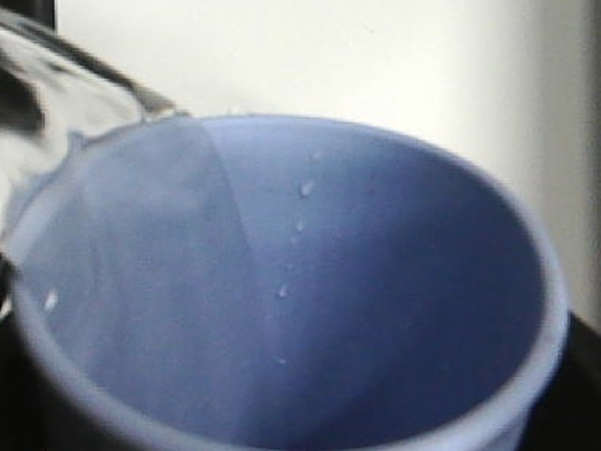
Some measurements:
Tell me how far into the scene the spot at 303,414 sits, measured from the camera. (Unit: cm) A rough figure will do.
16 cm

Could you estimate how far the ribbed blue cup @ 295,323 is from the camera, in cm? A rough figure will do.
16 cm

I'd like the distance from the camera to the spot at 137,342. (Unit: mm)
133 mm

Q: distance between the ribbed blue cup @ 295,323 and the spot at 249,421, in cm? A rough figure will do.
2 cm

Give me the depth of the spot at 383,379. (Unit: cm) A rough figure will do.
15 cm

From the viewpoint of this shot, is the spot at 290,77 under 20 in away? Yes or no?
yes

